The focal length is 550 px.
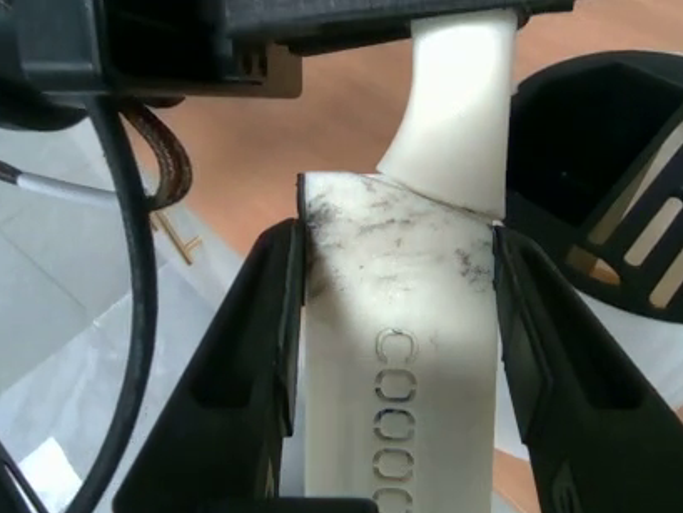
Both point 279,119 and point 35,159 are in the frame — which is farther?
point 35,159

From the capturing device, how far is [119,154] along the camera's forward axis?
5.80 inches

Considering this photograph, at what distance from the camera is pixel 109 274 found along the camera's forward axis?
133.9 cm

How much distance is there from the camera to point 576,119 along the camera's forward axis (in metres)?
0.254

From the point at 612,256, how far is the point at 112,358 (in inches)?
54.39

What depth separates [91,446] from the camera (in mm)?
1272

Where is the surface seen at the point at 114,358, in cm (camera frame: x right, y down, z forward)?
(-57.1, 25.7, 137.4)

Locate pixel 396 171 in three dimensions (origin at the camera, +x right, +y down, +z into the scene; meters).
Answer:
(0.016, -0.025, 0.162)

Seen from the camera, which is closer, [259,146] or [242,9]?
[242,9]

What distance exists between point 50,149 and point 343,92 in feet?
2.291

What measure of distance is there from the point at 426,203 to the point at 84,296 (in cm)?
136.1

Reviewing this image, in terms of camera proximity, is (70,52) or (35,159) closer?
(70,52)

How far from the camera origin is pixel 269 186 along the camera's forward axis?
0.512m

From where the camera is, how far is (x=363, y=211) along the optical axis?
0.532 feet

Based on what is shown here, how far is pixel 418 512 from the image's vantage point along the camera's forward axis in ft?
0.516

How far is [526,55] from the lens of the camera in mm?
558

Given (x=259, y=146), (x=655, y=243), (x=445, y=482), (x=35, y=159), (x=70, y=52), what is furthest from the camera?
(x=35, y=159)

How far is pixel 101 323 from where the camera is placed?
142.9cm

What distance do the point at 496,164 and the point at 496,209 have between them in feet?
0.048

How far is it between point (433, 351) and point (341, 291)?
0.032 metres

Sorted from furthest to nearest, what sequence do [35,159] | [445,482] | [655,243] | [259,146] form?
[35,159], [259,146], [655,243], [445,482]

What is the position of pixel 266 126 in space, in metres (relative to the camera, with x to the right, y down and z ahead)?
(-0.077, -0.134, 0.559)

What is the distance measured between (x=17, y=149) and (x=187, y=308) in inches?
23.15
